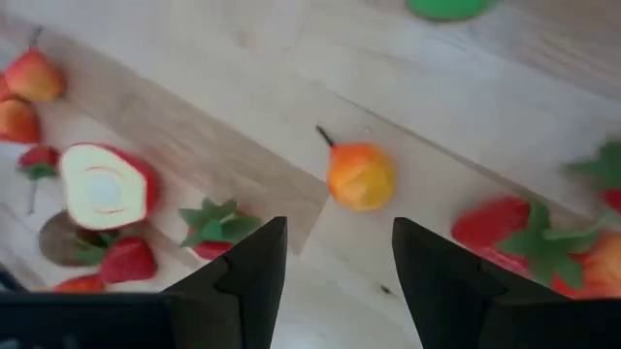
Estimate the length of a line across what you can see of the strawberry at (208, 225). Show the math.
Actual size: about 3.5 cm
Endpoints: (181, 246), (236, 205)
Size in pixels = sqrt((236 - 181)^2 + (246 - 205)^2) = 69 px
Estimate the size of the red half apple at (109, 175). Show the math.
Actual size: about 5.3 cm
Endpoints: (109, 146), (109, 229)
Size in pixels = 229 - 146 = 83 px
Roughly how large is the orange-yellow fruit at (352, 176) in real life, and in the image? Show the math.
Actual size: about 3.0 cm
Endpoints: (327, 176), (395, 176)
Size in pixels = 395 - 327 = 68 px
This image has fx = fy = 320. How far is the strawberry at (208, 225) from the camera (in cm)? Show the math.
Distance from the camera = focal length * actual size / size in pixels = 320 * 3.5 / 69 = 16.2 cm
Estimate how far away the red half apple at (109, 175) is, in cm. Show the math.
Distance from the camera = focal length * actual size / size in pixels = 320 * 5.3 / 83 = 20.4 cm
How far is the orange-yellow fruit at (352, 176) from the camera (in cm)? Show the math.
Distance from the camera = focal length * actual size / size in pixels = 320 * 3.0 / 68 = 14.1 cm
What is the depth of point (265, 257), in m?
0.074
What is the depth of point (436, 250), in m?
0.078
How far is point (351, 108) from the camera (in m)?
0.159
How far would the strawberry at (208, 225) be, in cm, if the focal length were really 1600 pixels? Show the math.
Distance from the camera = focal length * actual size / size in pixels = 1600 * 3.5 / 69 = 81.2 cm
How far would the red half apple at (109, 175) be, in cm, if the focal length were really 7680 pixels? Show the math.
Distance from the camera = focal length * actual size / size in pixels = 7680 * 5.3 / 83 = 490.4 cm
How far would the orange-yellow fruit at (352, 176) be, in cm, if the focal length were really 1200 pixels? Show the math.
Distance from the camera = focal length * actual size / size in pixels = 1200 * 3.0 / 68 = 52.9 cm
